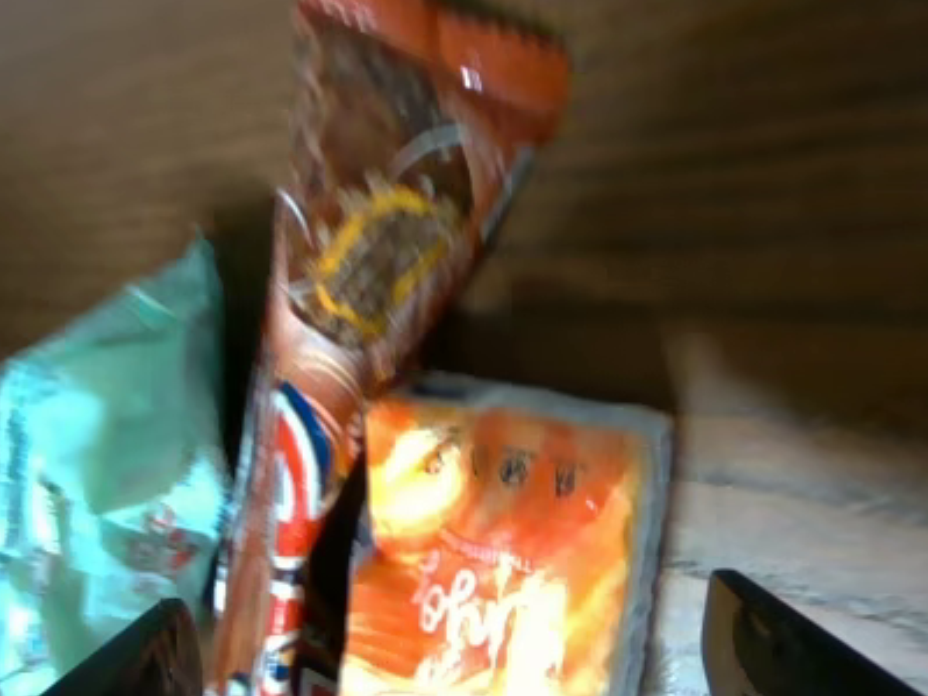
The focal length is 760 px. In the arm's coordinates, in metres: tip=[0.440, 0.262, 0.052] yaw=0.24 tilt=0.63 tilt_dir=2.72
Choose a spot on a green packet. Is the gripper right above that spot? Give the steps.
Green packet: pixel (103, 496)
Going straight down, the gripper lands at: (515, 592)
Gap right in the picture ≈ -0.072 m
Gap up in the picture ≈ 0.009 m
Picture right, in the arm's axes = (cos(yaw), sin(yaw)) = (cos(0.24), sin(0.24)) = (0.971, 0.238)
Picture up, in the arm's axes = (-sin(yaw), cos(yaw)) = (-0.238, 0.971)
Move = gap right × picture right + gap up × picture up = -0.072 × (0.971, 0.238) + 0.009 × (-0.238, 0.971) = (-0.072, -0.008) m
Goal = tip + move = (0.440, 0.262) + (-0.072, -0.008) = (0.368, 0.254) m
Length of the move = √((-0.072)² + (-0.008)²) = 0.072 m
Lined up (within 0.02 m)? 0.072 ≥ 0.02, so no
